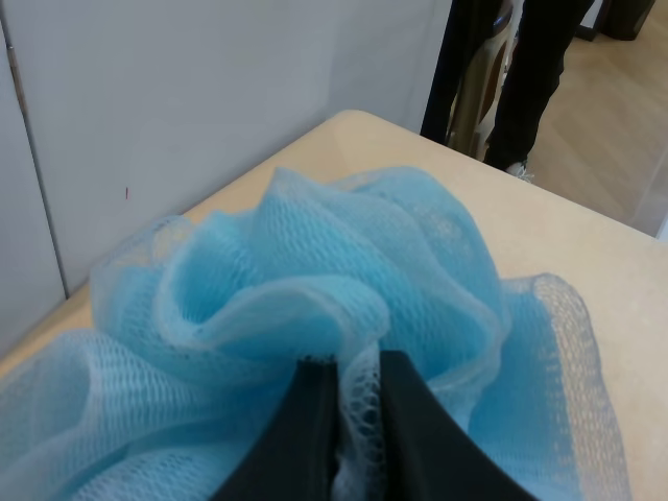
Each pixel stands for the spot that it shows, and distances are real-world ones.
So how far is pixel 633,150 from pixel 642,160? Reply in plain English.
About 0.06 metres.
So how far is pixel 562,161 from pixel 638,172? Reply in plain English.
About 0.26 metres.
So how far is pixel 642,39 from pixel 630,123? Reply in plain English.
About 0.93 metres.
Say whether pixel 642,39 sits closer to the lens than pixel 638,172 does.
no
What's the camera depth reading for pixel 633,150? Reply in plain English.
I'd estimate 2.30 metres.
What distance separates pixel 630,123 from the camera? Reply in plain English.
Roughly 2.44 metres from the viewpoint.
distance camera pixel 605,117
Reply in plain English.
2.47 metres.
